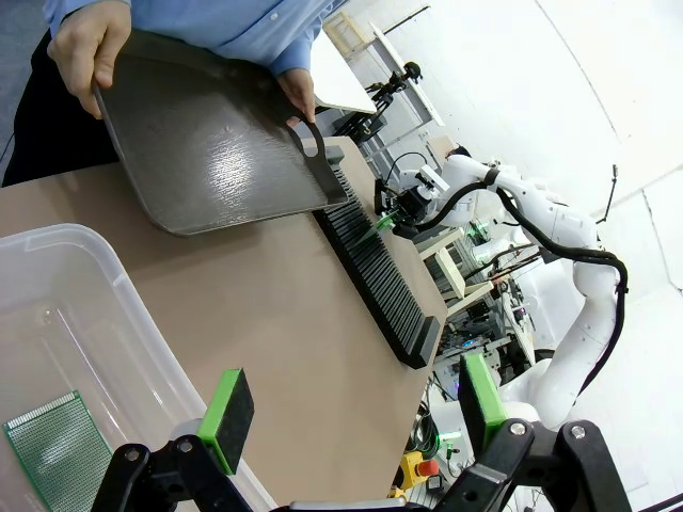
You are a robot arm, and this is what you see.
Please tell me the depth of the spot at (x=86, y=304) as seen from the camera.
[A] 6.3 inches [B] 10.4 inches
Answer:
B
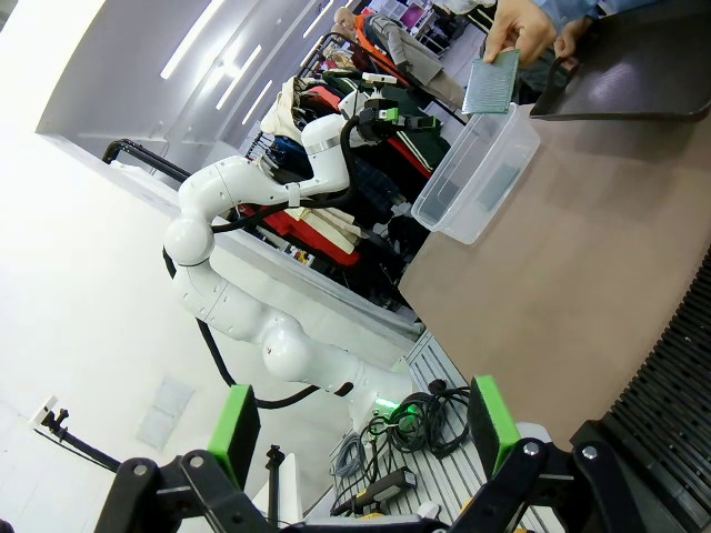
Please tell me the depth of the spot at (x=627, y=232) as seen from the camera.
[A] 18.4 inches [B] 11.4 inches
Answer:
A
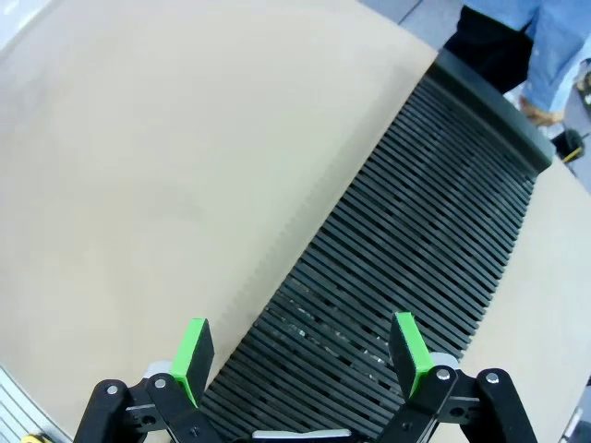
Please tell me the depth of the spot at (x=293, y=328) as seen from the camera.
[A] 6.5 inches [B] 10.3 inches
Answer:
B
